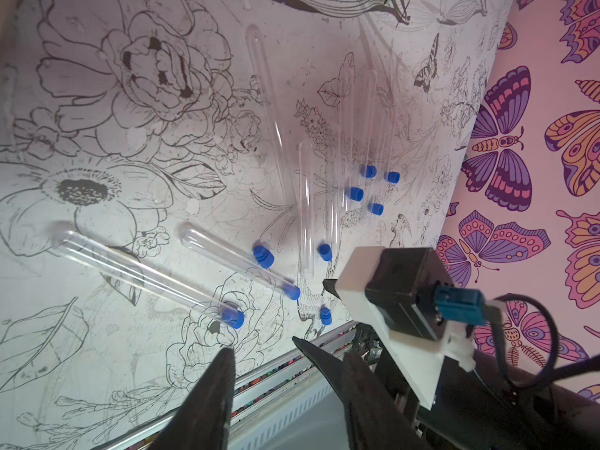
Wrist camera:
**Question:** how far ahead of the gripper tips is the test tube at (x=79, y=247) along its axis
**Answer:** 6.8 cm

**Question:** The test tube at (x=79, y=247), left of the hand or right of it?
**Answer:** left

